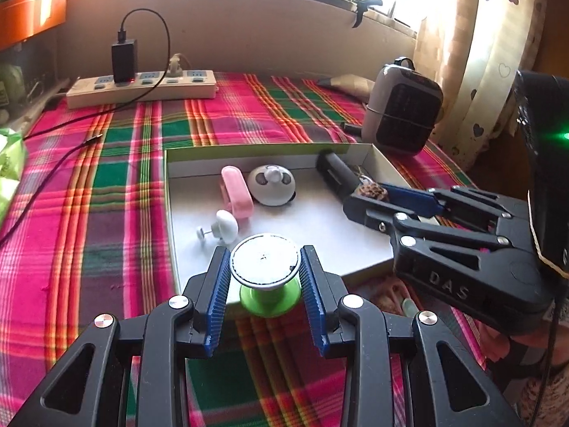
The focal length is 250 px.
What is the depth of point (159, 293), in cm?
15.6
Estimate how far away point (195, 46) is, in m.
0.47
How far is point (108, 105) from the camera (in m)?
0.33
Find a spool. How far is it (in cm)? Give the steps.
Location: (264, 262)
Opposite edges: (232, 275), (297, 275)
Apparent size = 297 - 232 = 65 px
Real size ≈ 2.9 cm
Depth = focal length × real size / apparent size = 250 × 2.9 / 65 = 11.2 cm
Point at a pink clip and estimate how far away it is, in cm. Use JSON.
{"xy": [237, 199], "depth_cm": 20.4}
